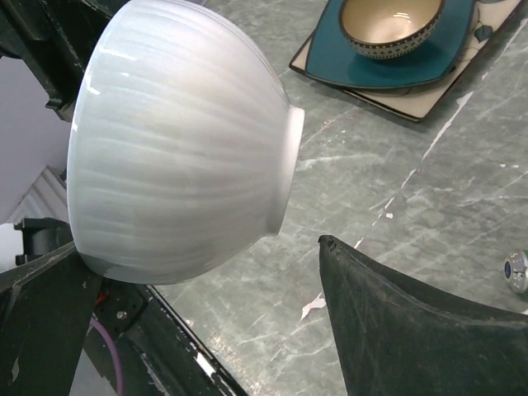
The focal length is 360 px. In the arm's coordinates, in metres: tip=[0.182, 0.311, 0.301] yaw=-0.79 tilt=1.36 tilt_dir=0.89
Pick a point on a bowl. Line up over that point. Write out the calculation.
Bowl: at (181, 140)
Spot straight below the gripper: (210, 241)
Offset right in the image ≈ 0.021 m, ignoring height (the point only appears left of the landing spot because of the viewpoint)
Offset up in the image ≈ 0.010 m
Image right, in the arm's axes = (cos(yaw), sin(yaw)) = (cos(-0.79), sin(-0.79)) = (0.704, -0.710)
Image up, in the arm's axes = (-sin(yaw), cos(yaw)) = (0.710, 0.704)
Move = offset right * image right + offset up * image up = 0.021 * (0.704, -0.710) + 0.010 * (0.710, 0.704) = (0.022, -0.008) m
New position = tip + move = (0.182, 0.311) + (0.022, -0.008) = (0.204, 0.303) m
Length of the move = sqrt(0.022^2 + (-0.008)^2) = 0.023 m
Already lined up (within 0.02 m)? 0.023 >= 0.02, so no
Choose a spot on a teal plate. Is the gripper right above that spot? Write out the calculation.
Teal plate: at (445, 58)
Spot straight below the gripper: (210, 241)
Offset right in the image ≈ 0.163 m
Offset up in the image ≈ 0.275 m
Image right, in the arm's axes = (cos(yaw), sin(yaw)) = (cos(-0.79), sin(-0.79)) = (0.704, -0.710)
Image up, in the arm's axes = (-sin(yaw), cos(yaw)) = (0.710, 0.704)
Move = offset right * image right + offset up * image up = 0.163 * (0.704, -0.710) + 0.275 * (0.710, 0.704) = (0.310, 0.078) m
New position = tip + move = (0.182, 0.311) + (0.310, 0.078) = (0.492, 0.389) m
Length of the move = sqrt(0.310^2 + 0.078^2) = 0.320 m
Lined up (within 0.02 m)? 0.320 >= 0.02, so no
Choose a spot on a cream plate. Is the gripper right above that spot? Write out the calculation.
Cream plate: at (429, 102)
Spot straight below the gripper: (210, 241)
Offset right in the image ≈ 0.135 m
Offset up in the image ≈ 0.229 m
Image right, in the arm's axes = (cos(yaw), sin(yaw)) = (cos(-0.79), sin(-0.79)) = (0.704, -0.710)
Image up, in the arm's axes = (-sin(yaw), cos(yaw)) = (0.710, 0.704)
Move = offset right * image right + offset up * image up = 0.135 * (0.704, -0.710) + 0.229 * (0.710, 0.704) = (0.258, 0.065) m
New position = tip + move = (0.182, 0.311) + (0.258, 0.065) = (0.440, 0.376) m
Length of the move = sqrt(0.258^2 + 0.065^2) = 0.266 m
Lined up (within 0.02 m)? 0.266 >= 0.02, so no
